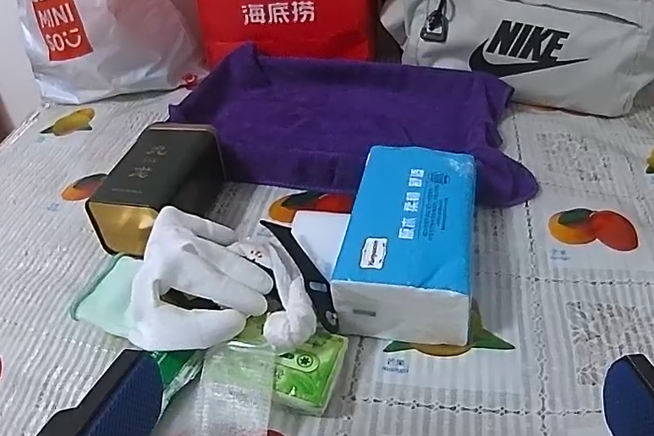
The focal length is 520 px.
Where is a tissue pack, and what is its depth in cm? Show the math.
Location: (403, 266)
Opposite edges: (342, 242), (471, 248)
Span in pixels = √((471 − 342)² + (248 − 242)²) = 129 px
Real span ≈ 8.6 cm
Depth = focal length × real span / span in pixels = 520 × 8.6 / 129 = 34.7 cm
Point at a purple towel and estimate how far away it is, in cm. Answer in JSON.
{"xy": [295, 121], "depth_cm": 57.7}
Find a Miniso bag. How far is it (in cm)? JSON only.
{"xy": [102, 33], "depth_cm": 55.6}
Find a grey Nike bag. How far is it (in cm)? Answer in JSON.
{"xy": [577, 36], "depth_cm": 56.0}
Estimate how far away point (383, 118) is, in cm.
57.7
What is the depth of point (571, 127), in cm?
57.8
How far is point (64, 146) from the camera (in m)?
0.558
